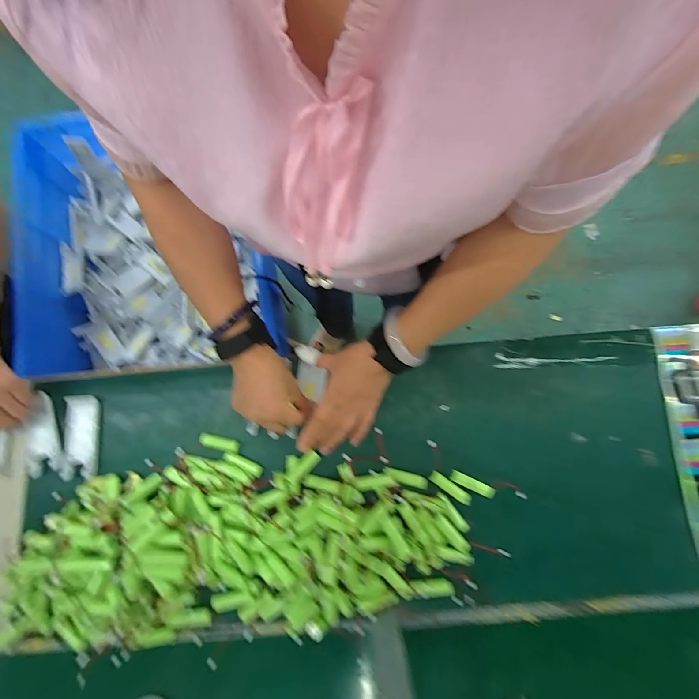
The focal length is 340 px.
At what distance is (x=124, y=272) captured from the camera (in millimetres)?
660

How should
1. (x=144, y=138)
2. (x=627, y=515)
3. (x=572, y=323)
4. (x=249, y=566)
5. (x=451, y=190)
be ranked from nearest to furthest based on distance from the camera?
1. (x=451, y=190)
2. (x=144, y=138)
3. (x=249, y=566)
4. (x=627, y=515)
5. (x=572, y=323)

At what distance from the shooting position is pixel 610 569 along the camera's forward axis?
0.422m

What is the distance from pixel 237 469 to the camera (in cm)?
43.4

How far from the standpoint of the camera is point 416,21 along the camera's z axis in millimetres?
155

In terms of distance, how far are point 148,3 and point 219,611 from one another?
0.562 meters

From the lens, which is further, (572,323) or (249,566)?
(572,323)

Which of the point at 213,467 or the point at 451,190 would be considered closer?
the point at 451,190

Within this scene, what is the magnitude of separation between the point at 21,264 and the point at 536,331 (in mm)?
1442

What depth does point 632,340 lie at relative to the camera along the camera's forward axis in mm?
489

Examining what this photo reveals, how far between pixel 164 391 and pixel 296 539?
27.0cm

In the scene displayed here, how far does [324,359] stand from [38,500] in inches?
17.17

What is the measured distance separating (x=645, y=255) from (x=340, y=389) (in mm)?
1551

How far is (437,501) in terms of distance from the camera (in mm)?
425

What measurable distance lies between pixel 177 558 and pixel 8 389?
29.9 centimetres

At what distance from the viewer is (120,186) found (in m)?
0.697

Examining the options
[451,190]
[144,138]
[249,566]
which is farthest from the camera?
[249,566]

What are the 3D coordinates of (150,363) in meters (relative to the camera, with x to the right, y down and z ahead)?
(-0.396, 0.028, 0.665)

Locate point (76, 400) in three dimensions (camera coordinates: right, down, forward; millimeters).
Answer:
(-381, 71, 464)

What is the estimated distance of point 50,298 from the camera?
59.6cm

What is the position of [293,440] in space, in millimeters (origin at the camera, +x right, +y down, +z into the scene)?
(-76, 123, 453)

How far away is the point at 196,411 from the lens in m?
0.468

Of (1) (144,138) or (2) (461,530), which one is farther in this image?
(2) (461,530)
